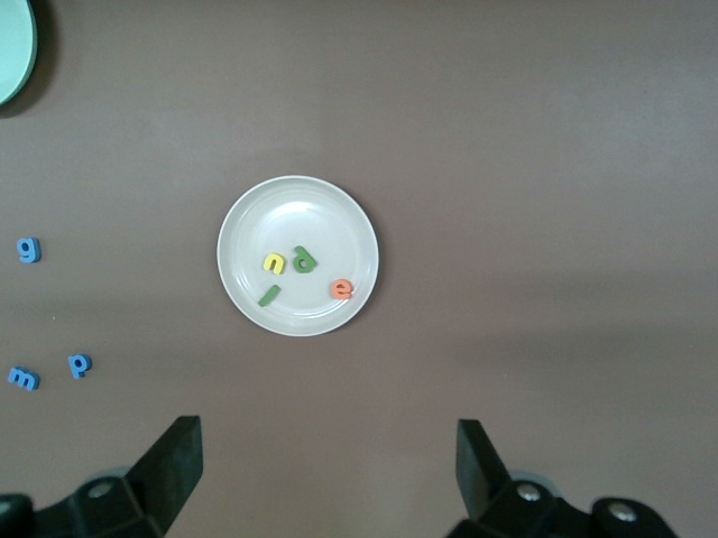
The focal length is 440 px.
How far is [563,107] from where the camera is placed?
0.501m

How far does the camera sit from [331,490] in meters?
0.610

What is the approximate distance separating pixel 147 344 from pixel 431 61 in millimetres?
518

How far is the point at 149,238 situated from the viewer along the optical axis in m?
0.564

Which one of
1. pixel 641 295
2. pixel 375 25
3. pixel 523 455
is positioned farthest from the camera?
pixel 523 455

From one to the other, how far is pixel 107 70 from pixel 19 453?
563 millimetres

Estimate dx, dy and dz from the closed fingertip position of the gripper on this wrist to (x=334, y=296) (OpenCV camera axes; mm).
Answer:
(-23, -27, 388)

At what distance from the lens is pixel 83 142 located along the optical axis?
21.54 inches

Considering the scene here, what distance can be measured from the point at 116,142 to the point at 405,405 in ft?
1.654

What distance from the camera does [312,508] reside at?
61.7 cm

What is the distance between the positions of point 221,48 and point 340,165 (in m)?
0.198

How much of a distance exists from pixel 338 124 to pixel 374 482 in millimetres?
481

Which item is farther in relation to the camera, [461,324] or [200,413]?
[200,413]

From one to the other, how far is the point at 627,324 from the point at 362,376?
1.120ft

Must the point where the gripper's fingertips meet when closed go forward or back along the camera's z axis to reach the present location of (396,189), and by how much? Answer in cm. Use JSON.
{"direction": "forward", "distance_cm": 36.8}

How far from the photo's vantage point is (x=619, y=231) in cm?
52.1

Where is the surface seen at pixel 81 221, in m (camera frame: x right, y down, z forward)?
(-0.368, -0.065, 0.565)

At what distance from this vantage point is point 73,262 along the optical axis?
57.6 cm

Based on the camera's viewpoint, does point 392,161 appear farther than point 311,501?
No

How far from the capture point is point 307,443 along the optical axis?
23.63 inches

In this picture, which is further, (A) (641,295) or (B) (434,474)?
(B) (434,474)

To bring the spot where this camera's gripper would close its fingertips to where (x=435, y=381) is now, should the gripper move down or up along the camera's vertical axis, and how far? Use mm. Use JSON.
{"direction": "down", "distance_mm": 86}

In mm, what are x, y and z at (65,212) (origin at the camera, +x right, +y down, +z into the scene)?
(-389, -77, 565)

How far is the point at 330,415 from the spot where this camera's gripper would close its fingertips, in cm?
45.0

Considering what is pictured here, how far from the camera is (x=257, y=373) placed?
588mm

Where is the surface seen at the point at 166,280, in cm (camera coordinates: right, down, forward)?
(-25.9, 1.3, 57.3)

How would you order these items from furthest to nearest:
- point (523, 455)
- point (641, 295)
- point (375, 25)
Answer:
1. point (523, 455)
2. point (641, 295)
3. point (375, 25)
